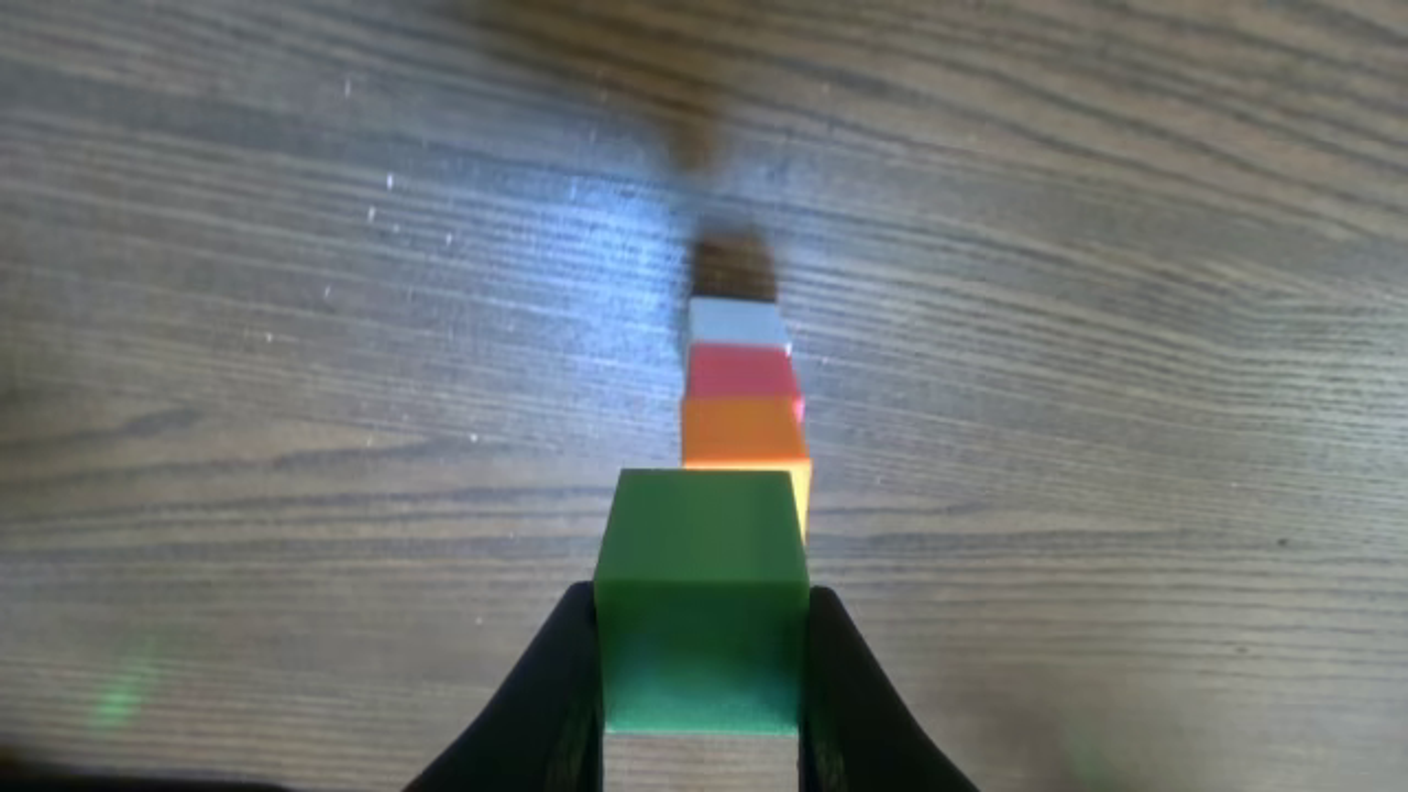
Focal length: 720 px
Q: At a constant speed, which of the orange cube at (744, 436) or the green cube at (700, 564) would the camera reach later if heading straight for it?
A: The orange cube.
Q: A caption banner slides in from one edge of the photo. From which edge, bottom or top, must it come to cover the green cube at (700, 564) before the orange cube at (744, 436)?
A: Bottom.
